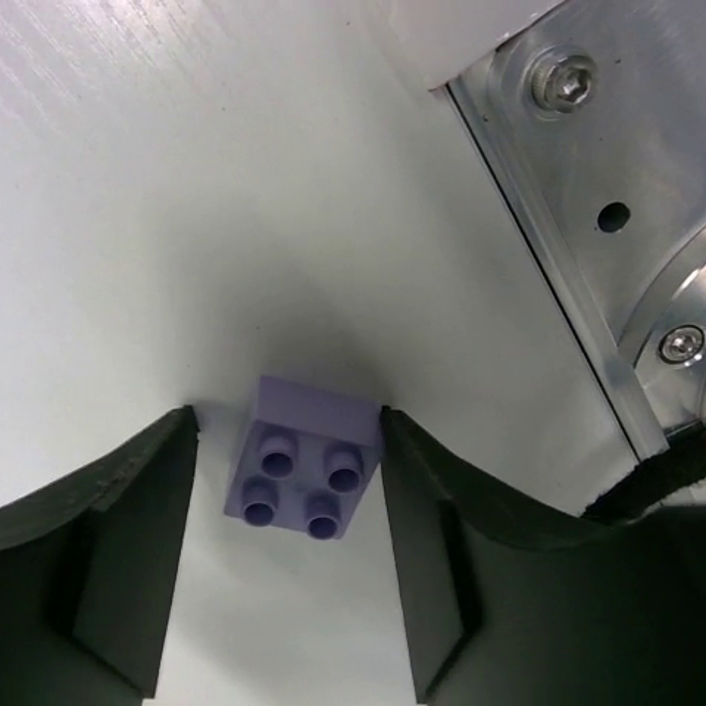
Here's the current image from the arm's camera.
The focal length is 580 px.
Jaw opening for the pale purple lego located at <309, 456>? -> about 3.1 cm
